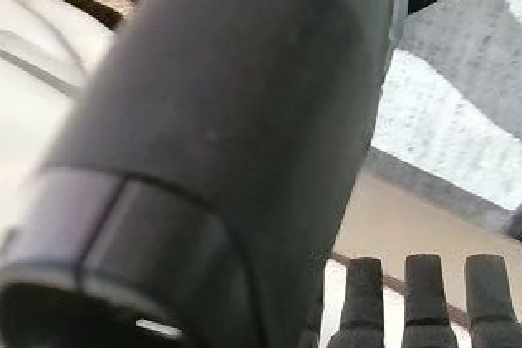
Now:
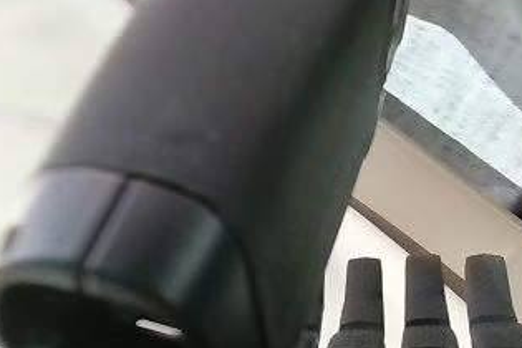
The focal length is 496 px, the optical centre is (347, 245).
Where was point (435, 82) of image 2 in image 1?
[402, 121]
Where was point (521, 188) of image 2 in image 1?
[513, 211]
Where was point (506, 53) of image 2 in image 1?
[472, 79]
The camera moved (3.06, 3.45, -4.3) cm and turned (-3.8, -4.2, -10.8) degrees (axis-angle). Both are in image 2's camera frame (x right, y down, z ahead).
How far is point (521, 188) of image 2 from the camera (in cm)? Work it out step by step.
Match in image 1: (513, 211)
Lens distortion: small
With the camera's turn undone = (513, 211) rotated by (3.8, 4.2, 10.8) degrees = (562, 213)
Parallax in x = 562 - 521 = 41 px
Pixels from centre = 562 - 347 = 215 px
Depth = (focal length * move right - pixels from centre * move ahead) / parallax = (496 * 3.06 - 215 * (-4.3)) / 41 = (1517.76 - (-924.5)) / 41 = 2442.26 / 41 = 59.6 cm
